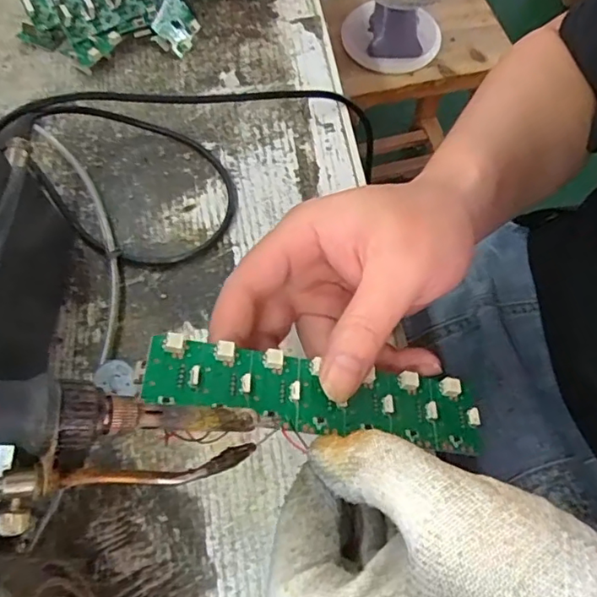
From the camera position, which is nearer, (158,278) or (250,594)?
(250,594)

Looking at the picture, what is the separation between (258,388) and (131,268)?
143 millimetres

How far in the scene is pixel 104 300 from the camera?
31.5cm

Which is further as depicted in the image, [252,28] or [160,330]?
[252,28]

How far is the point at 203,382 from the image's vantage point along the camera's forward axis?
21.1cm

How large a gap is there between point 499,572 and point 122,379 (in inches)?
7.47

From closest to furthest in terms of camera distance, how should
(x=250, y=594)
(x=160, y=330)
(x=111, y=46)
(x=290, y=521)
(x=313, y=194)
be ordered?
1. (x=290, y=521)
2. (x=250, y=594)
3. (x=160, y=330)
4. (x=313, y=194)
5. (x=111, y=46)

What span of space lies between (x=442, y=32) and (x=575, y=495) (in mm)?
726

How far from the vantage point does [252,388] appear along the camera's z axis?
0.216m

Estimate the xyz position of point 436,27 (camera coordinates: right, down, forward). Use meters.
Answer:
(0.213, -0.421, 0.830)

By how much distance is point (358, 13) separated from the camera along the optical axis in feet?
2.695

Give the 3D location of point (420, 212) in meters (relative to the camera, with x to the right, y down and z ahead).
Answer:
(0.052, -0.037, 0.234)

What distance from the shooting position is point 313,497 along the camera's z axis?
189 millimetres

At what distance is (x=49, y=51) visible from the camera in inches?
15.55

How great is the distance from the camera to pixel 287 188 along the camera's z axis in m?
0.342

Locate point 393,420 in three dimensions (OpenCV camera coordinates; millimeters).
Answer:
(39, 49, 227)

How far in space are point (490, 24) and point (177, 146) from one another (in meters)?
0.692

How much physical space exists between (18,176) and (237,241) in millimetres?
121

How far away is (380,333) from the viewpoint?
0.220 metres

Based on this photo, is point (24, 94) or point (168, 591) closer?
point (168, 591)

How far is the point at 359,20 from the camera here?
811mm

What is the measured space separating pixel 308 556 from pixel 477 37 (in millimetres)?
857

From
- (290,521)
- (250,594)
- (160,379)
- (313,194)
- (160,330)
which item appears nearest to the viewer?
(290,521)
